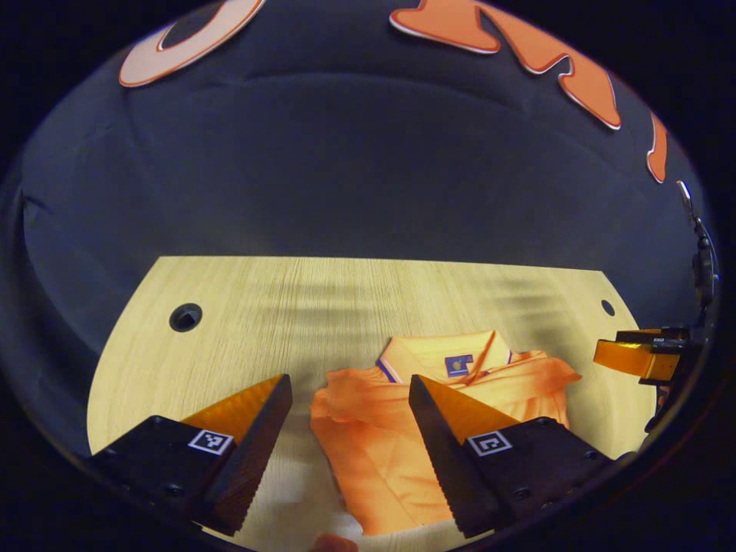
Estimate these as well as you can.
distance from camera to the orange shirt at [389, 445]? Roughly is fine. The camera is 0.19 meters from the orange shirt at [389, 445].
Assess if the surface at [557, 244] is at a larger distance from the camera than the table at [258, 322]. Yes.
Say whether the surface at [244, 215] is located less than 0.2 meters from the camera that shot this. No.
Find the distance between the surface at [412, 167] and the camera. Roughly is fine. I'd say 0.27 meters.
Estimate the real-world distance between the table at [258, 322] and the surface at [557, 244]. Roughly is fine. Looks like 0.57 meters.
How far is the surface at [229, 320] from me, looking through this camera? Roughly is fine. Around 0.29 meters.
